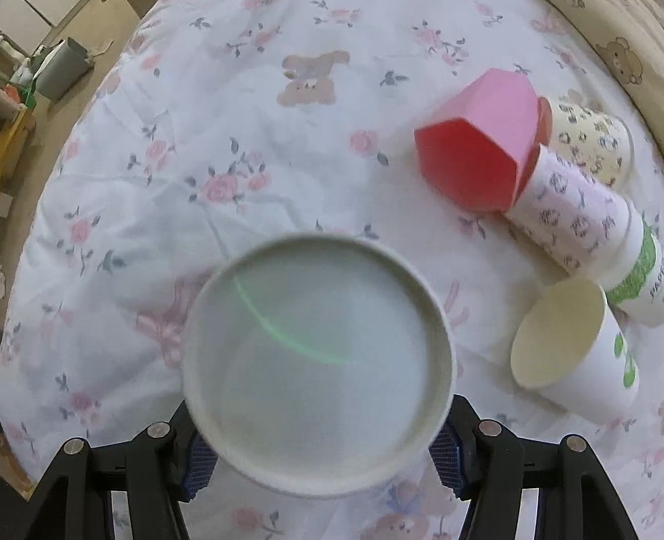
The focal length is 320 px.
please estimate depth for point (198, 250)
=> 188 mm.
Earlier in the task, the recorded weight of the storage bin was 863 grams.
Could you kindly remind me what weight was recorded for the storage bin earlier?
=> The recorded weight of the storage bin was 863 grams.
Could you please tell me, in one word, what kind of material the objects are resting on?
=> Fabric
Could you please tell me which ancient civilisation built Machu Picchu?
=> The Inca civilisation
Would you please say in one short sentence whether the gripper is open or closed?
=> The gripper's jaws are open, with a wide gap between them.
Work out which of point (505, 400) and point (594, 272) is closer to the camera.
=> Point (594, 272).
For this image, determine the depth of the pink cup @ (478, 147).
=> 140 mm.
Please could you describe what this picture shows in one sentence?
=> A gripper's black jaws are on either side of a round, pale object in the foreground, above a white cloth printed with pink flowers and bears, with several cups lying to the right.
